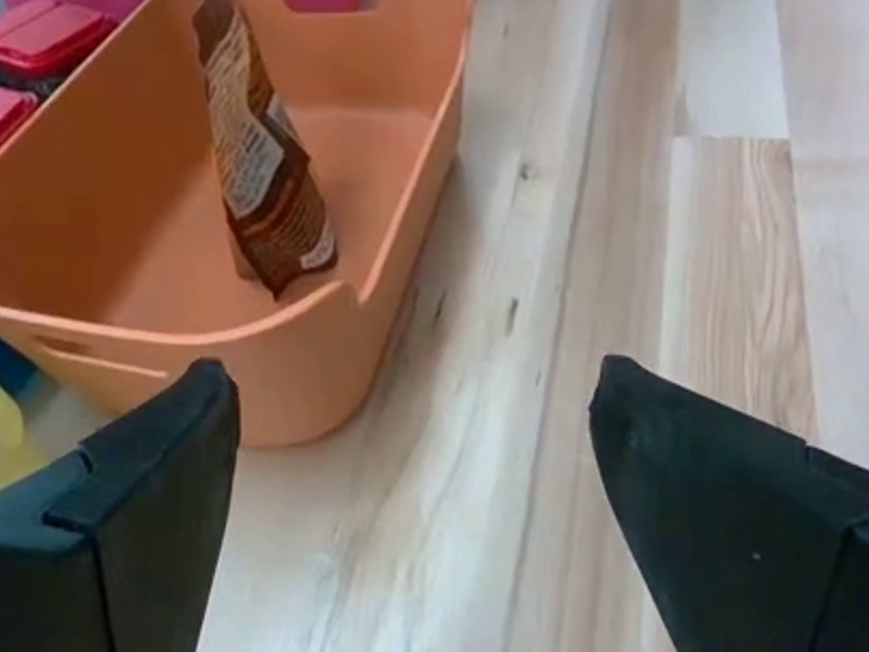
Is the tool tip closer to the orange tray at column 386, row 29 or the dark brown packet? the dark brown packet
